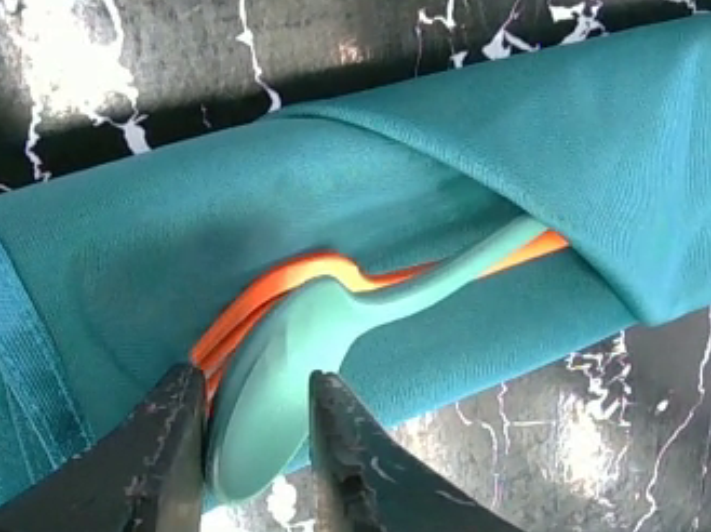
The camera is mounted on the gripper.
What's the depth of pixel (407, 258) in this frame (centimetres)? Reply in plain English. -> 17.9 cm or so.
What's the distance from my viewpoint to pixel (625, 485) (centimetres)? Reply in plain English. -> Its depth is about 31.6 cm.
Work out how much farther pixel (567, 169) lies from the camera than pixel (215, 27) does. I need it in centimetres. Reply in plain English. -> 3.2 cm more distance.
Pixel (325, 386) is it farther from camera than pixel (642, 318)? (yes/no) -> no
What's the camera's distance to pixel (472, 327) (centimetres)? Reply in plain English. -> It's about 19.9 cm away.
